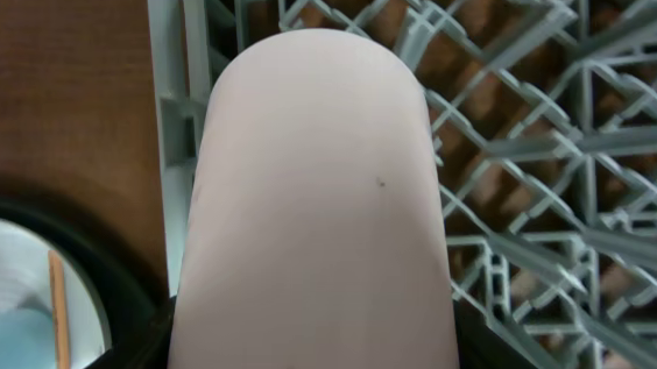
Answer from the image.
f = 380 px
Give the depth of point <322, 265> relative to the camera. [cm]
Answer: ~6.4 centimeters
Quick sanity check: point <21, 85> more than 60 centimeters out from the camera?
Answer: No
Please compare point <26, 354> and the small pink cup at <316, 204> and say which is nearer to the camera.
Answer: The small pink cup at <316, 204>
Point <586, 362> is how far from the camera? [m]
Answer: ~0.227 meters
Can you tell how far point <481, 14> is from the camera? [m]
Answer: ~0.234 meters
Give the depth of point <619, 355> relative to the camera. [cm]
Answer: ~22.2 centimeters
